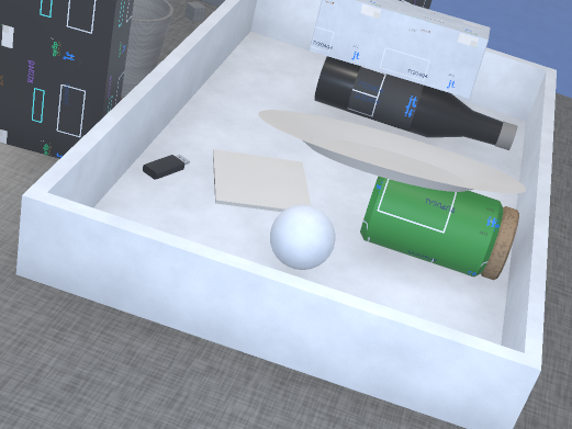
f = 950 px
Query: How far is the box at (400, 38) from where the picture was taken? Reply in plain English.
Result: The camera is 1045 millimeters from the box at (400, 38).
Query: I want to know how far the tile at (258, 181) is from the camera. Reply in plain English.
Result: 935 millimeters or so.
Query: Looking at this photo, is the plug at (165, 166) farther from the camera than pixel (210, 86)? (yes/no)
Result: No
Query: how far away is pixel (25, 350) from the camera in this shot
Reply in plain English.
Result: Its depth is about 691 millimeters.
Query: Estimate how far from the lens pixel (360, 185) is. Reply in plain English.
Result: Estimated at 978 millimeters.
